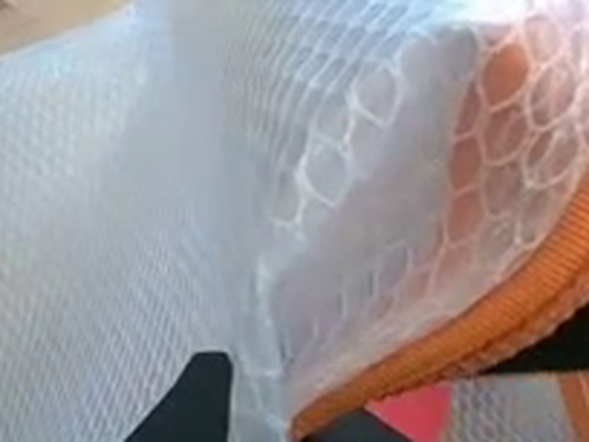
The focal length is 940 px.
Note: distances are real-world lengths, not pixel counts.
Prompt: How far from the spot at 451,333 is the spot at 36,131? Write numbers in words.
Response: six inches

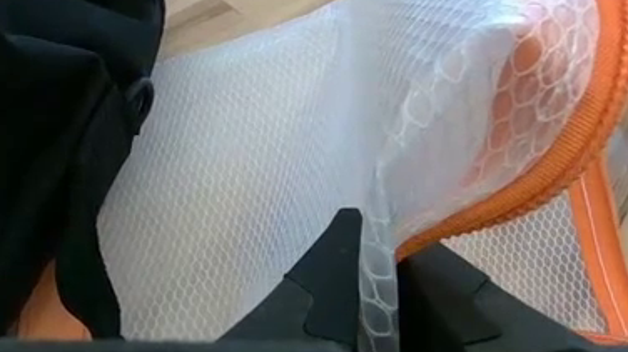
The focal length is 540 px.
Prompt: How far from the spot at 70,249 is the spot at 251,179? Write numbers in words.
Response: three inches

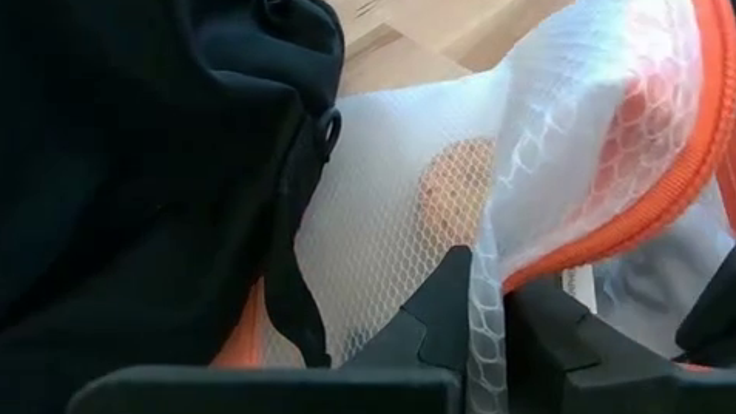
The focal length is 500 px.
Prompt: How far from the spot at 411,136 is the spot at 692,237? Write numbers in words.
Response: five inches

